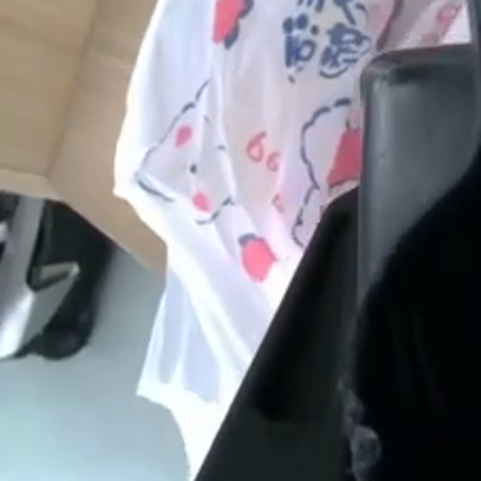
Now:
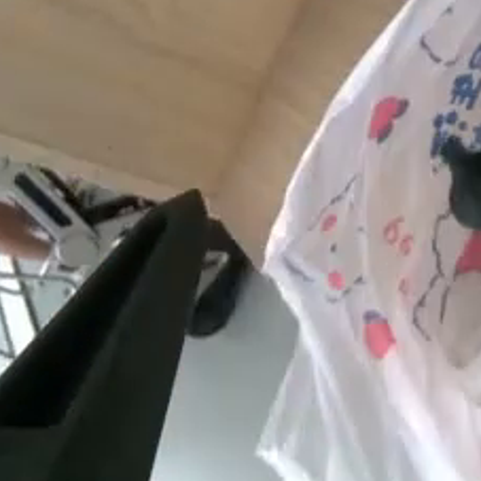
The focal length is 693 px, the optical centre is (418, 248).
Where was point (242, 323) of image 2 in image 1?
[106, 337]
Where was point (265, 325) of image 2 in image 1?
[132, 331]
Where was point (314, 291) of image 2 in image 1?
[179, 212]
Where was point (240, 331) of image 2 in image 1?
[104, 346]
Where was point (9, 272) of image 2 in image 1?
out of view
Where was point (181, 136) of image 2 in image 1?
out of view
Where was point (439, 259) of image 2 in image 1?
[311, 169]
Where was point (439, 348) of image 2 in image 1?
hidden
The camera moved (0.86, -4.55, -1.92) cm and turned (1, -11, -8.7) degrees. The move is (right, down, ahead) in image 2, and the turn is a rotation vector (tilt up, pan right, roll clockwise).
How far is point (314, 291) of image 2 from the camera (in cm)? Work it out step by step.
Same point in image 1: (179, 212)
Lens distortion: small
Corrected for the turn = (179, 212) rotated by (-1, 11, 8.7) degrees = (327, 201)
Disparity in y = 201 - 291 = -90 px
Pixels from centre = 201 - 248 = -47 px
Depth = (focal length * move down - pixels from centre * move ahead) / disparity = (693 * (-4.55) - (-47) * (-1.92)) / (-90) = (-3153.15 - 90.24) / (-90) = -3243.39 / (-90) = 36.0 cm
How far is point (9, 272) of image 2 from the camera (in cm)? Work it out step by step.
Same point in image 1: out of view, so can't triangulate
Estimated depth: about 273.4 cm
